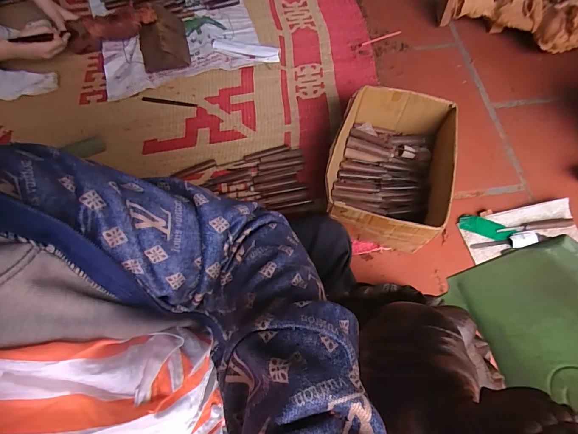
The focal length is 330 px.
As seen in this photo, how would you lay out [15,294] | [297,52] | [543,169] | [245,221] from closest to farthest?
1. [15,294]
2. [245,221]
3. [543,169]
4. [297,52]

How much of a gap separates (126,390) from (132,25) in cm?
98.0

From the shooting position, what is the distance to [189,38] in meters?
0.968

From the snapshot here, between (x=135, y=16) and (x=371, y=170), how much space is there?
0.736m

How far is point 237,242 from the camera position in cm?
24.6

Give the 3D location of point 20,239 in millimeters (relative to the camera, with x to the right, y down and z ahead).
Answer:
(-126, 11, 156)

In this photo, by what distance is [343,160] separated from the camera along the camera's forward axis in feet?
2.703

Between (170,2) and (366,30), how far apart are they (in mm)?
595

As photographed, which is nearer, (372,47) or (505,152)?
(505,152)

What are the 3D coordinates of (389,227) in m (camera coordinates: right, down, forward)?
(0.201, 0.022, 0.664)

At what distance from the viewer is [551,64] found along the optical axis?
93.9cm

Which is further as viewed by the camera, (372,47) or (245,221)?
(372,47)

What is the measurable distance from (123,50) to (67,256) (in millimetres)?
967

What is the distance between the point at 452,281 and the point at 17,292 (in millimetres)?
406

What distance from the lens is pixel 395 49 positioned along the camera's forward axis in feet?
3.270

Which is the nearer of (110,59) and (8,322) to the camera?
(8,322)

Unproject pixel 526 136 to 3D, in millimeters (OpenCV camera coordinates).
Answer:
(633, -215, 887)

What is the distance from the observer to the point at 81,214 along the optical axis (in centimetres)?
18.3

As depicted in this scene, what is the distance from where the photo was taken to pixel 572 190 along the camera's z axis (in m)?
0.821

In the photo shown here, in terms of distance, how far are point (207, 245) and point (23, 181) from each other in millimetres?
107

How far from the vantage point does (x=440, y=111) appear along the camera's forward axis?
75.9 cm

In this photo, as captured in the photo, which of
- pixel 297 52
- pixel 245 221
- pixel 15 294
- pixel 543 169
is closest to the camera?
pixel 15 294

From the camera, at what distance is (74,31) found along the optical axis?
893 millimetres
